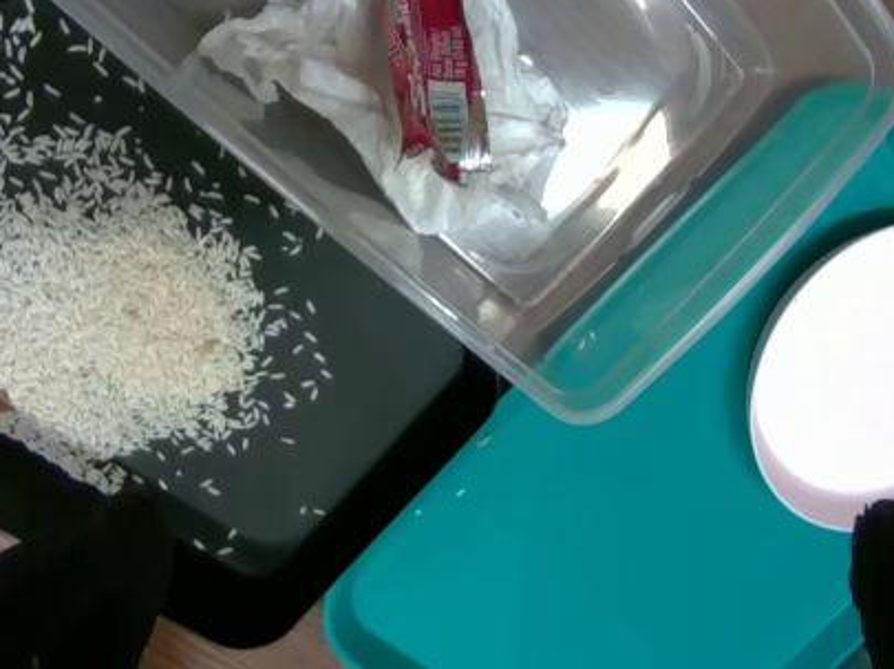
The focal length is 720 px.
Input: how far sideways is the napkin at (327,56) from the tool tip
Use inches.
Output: left by 2.7
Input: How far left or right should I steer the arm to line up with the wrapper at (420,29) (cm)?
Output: left by 3.5
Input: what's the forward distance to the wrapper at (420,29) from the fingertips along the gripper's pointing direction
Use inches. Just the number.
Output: 8.3
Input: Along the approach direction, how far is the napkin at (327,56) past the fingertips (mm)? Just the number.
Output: 203
